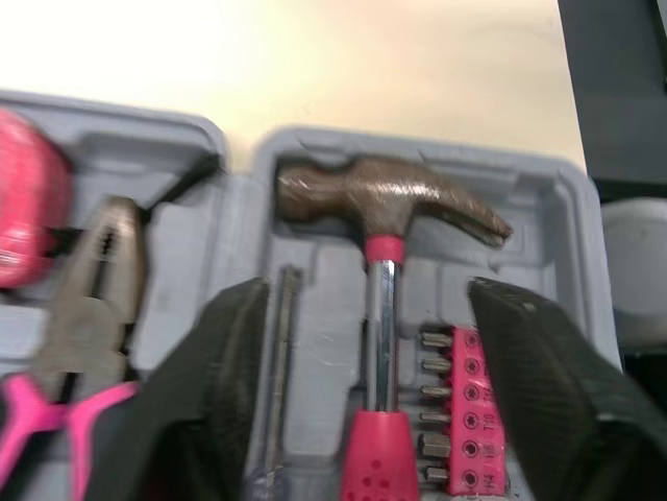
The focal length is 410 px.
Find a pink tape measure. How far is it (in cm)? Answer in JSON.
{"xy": [23, 214], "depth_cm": 12.1}
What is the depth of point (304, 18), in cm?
18.2
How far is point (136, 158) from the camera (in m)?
0.145
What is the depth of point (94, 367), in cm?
11.5
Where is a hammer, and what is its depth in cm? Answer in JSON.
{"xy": [385, 203], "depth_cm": 13.4}
